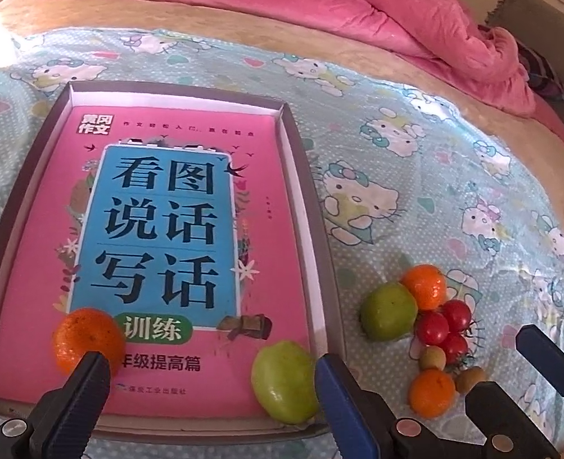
depth from camera for point [216, 352]
It's about 20cm away.
Distance of point [271, 150] relative to point [216, 352]?
20cm or so.
Depth of point [195, 209] from the viewer?
The depth is 26cm.
